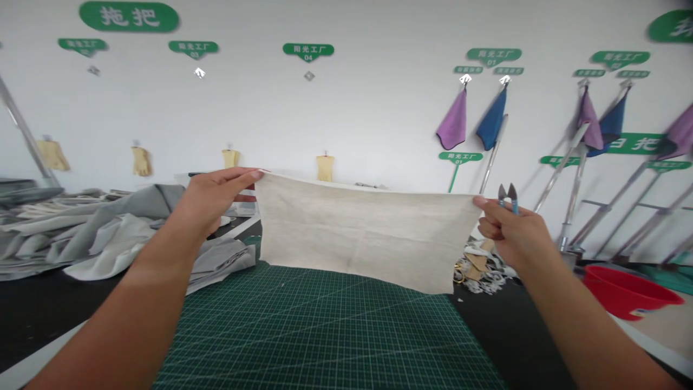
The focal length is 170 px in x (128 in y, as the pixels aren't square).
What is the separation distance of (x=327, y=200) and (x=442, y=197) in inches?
8.12

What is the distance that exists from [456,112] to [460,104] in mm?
67

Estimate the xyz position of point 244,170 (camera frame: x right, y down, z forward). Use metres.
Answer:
(-0.157, -0.049, 0.265)

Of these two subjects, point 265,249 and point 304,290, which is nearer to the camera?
point 265,249

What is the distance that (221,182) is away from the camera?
0.252 metres

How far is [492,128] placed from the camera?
3.825 ft

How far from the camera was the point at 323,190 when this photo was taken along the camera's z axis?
0.936 feet

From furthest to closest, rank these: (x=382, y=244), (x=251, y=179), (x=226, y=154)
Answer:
(x=226, y=154), (x=382, y=244), (x=251, y=179)

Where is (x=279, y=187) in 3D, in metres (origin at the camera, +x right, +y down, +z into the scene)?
(-0.108, -0.014, 0.282)

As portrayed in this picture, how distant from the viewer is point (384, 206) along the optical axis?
306mm

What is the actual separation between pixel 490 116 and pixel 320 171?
130.8 cm

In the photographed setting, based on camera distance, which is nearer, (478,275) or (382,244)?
(382,244)

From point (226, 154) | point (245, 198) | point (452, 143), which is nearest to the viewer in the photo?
point (245, 198)

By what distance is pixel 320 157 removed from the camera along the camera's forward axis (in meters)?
1.330

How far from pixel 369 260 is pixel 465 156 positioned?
1420mm

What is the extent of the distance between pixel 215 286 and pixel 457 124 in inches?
64.14

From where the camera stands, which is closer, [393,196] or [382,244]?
[393,196]

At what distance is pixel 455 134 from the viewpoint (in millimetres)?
1178

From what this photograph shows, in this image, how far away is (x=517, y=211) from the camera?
266 mm

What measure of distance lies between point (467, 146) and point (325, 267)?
4.799 ft

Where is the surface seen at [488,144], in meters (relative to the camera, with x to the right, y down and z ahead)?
(1.073, -0.477, 1.222)

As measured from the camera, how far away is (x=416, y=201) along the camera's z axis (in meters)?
0.301

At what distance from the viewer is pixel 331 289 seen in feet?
1.303
